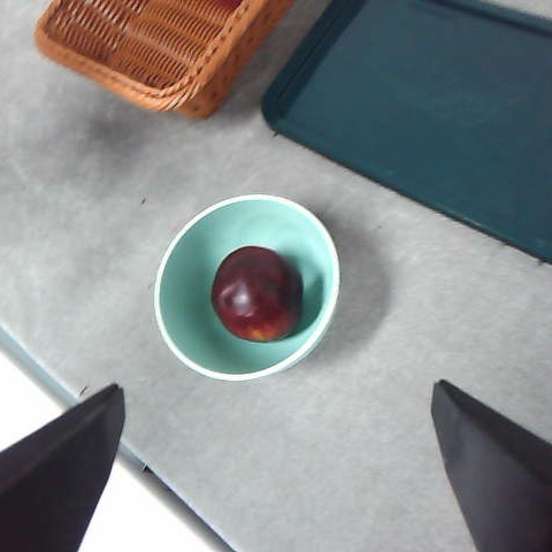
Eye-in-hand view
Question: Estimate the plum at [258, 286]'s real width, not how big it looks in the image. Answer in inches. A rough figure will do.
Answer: 2

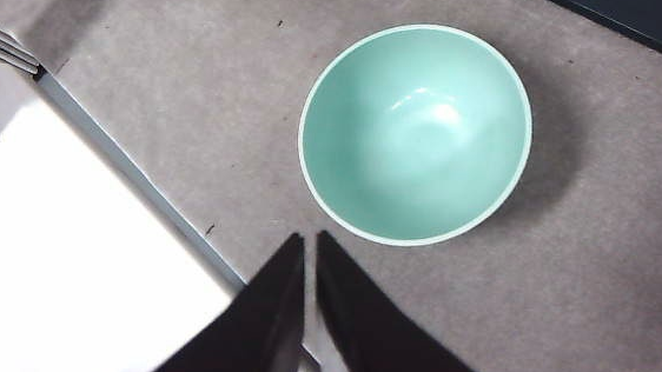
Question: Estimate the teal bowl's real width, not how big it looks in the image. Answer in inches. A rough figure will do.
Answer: 5

